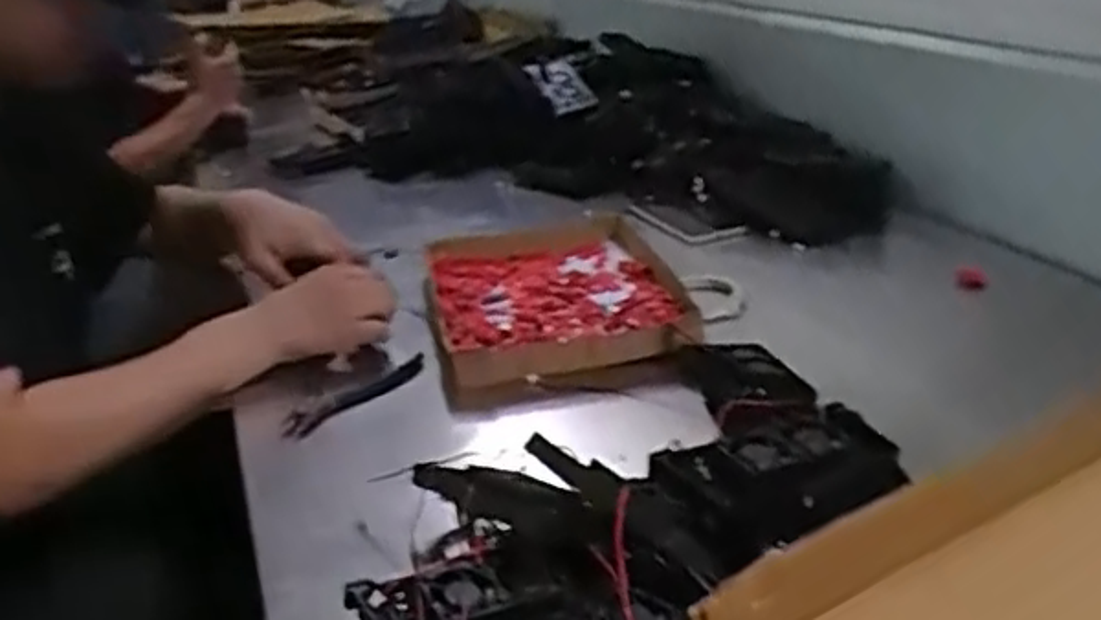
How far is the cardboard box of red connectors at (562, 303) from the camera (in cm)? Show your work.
Edge pixels: (432, 332), (680, 279)
Physical size ≈ 24.7 cm
Apparent size = √((680 - 432)² + (332 - 279)²) = 254 px
Focal length ≈ 1050 px
Depth = focal length · physical size / apparent size = 1050 · 24.7 / 254 = 102.1 cm
